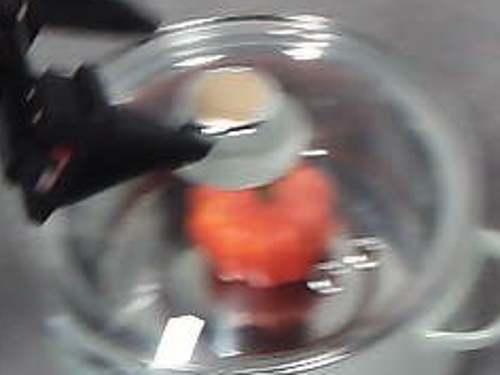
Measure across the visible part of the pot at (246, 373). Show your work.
True span ≈ 24.4 cm
Edges: (55, 350), (465, 137)
Span in pixels = √((465 - 55)² + (350 - 137)²) = 462 px
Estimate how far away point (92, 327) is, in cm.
45.8
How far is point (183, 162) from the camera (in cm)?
45.5
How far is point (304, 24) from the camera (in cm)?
54.6
